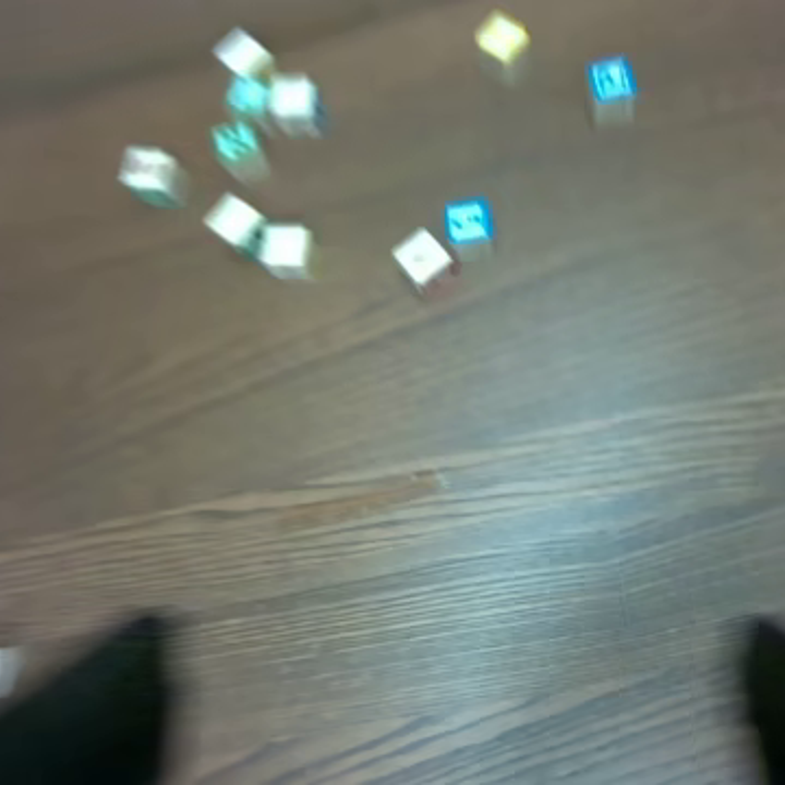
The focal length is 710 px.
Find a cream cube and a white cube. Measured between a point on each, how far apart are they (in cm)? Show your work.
Cream cube: at (234, 221), depth ≈ 52.0 cm
White cube: at (153, 175), depth ≈ 53.7 cm
Offset across the image ≈ 7.9 cm
Depth offset = 53.7 − 52.0 = 1.7 cm
Distance = √(offset across the image² + depth offset²) = √(7.9² + 1.7²) = 8.1 cm
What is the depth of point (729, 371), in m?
0.475
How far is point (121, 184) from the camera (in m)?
0.579
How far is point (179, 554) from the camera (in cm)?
49.7
